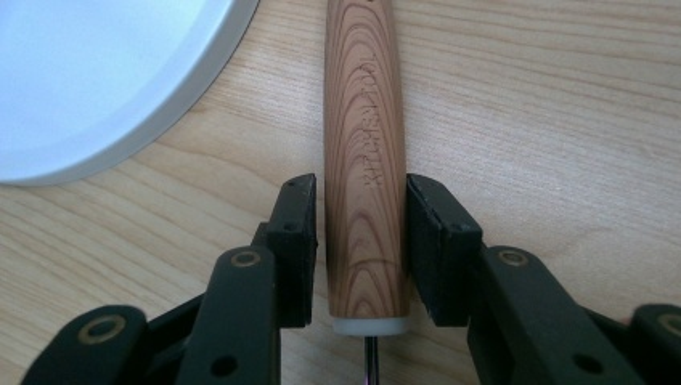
* **pixel (283, 275) camera range:** 7.5 cm
* **pixel (169, 231) camera range:** 12.9 cm
* **pixel (638, 79) camera range:** 10.2 cm
